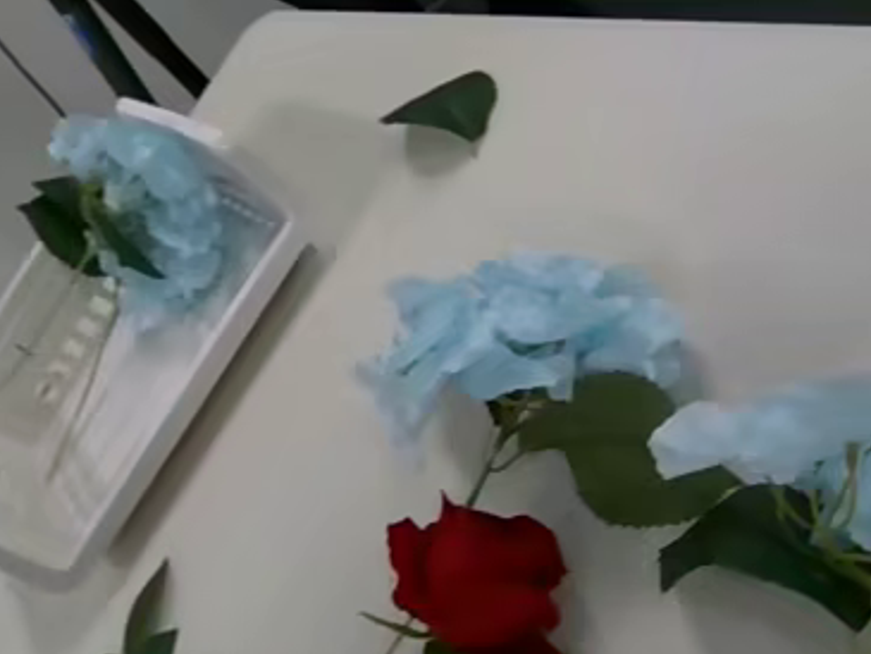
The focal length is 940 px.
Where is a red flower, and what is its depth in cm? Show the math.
Position in the image: (483, 588)
Opposite edges: (396, 585), (549, 593)
Apparent span = √((549 - 396)² + (593 - 585)²) = 153 px
True span ≈ 6.9 cm
Depth = focal length · true span / apparent span = 940 · 6.9 / 153 = 42.4 cm
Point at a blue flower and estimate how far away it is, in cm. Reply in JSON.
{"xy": [530, 318], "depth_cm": 41.6}
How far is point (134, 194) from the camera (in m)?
0.727
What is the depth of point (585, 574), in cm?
44.1
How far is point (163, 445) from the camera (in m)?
0.718
